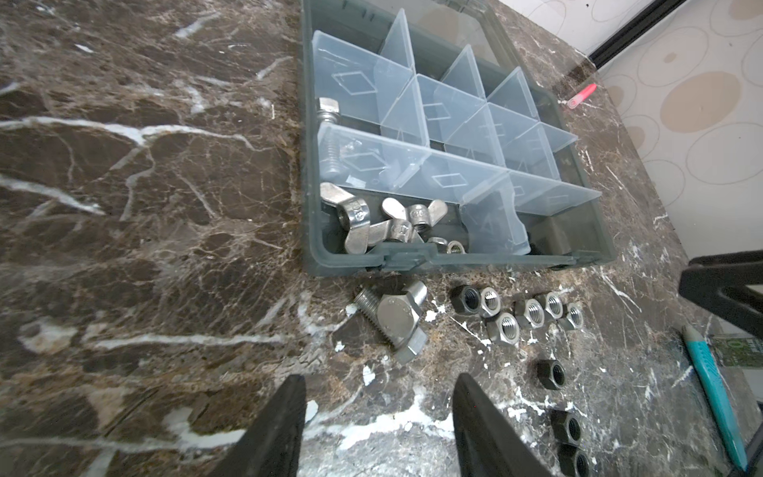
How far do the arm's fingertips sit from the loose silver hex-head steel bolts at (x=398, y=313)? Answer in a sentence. The loose silver hex-head steel bolts at (x=398, y=313) is 0.061 m away.
